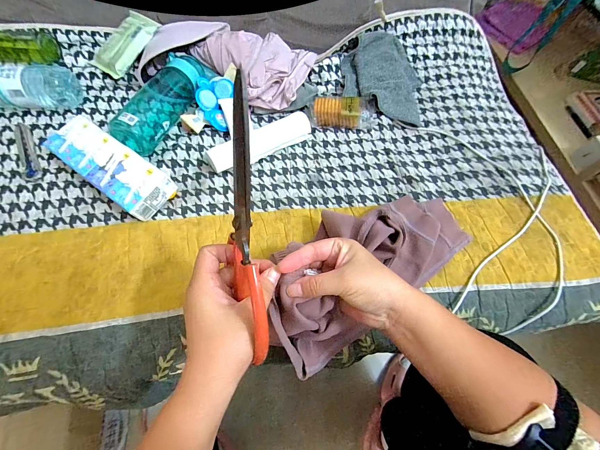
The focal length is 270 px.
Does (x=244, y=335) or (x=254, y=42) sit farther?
(x=254, y=42)

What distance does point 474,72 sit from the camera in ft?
1.90

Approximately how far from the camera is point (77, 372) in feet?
1.06

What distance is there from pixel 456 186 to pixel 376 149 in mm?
150

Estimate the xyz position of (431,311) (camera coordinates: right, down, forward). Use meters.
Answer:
(0.119, 0.079, 0.245)

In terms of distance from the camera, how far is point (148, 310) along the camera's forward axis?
349 millimetres

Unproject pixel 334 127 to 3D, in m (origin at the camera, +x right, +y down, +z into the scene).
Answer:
(0.067, -0.190, 0.527)

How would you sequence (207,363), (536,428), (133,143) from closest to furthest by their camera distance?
1. (207,363)
2. (536,428)
3. (133,143)

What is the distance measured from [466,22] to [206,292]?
2.567 ft

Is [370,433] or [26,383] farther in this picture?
[370,433]

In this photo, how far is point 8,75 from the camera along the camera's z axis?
0.44 metres

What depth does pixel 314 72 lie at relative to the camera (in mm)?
566

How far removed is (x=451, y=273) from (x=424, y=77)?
0.43m

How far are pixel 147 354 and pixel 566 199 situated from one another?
0.66 metres

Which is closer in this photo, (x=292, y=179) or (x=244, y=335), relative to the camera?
(x=244, y=335)

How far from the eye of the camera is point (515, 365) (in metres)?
0.24

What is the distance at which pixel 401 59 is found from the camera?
1.913 feet

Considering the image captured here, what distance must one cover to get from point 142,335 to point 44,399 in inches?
5.33

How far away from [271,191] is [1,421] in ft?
1.97

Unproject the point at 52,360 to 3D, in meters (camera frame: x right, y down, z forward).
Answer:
(-0.290, 0.159, 0.317)

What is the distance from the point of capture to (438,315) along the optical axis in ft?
0.81

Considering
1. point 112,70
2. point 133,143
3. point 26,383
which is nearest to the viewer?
point 26,383

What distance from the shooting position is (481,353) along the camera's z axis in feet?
0.79
